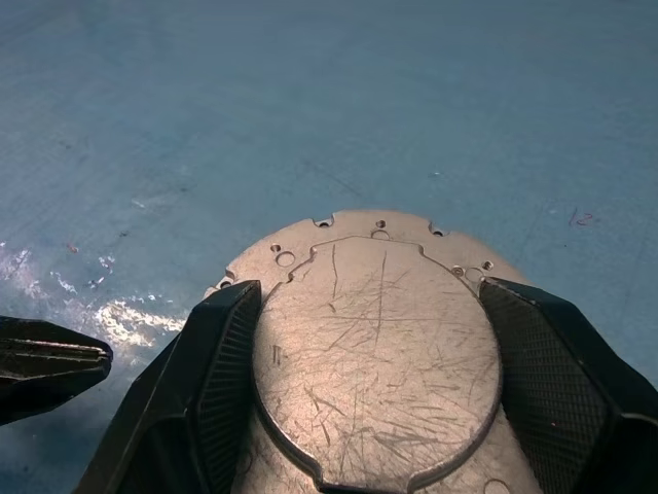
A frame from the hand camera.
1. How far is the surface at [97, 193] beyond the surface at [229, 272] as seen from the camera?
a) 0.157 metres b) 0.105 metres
b) 0.105 metres
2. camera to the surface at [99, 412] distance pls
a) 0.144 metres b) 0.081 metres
a) 0.144 metres
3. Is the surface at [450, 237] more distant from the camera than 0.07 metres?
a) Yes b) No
a) Yes
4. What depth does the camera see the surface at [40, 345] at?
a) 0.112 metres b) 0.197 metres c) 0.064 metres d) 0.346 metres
a) 0.112 metres
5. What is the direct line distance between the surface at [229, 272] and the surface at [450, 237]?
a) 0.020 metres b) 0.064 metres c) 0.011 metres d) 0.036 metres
b) 0.064 metres
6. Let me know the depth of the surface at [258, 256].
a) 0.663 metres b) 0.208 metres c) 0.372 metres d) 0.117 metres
d) 0.117 metres
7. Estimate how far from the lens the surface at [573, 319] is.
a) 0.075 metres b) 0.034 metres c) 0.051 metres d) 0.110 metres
a) 0.075 metres
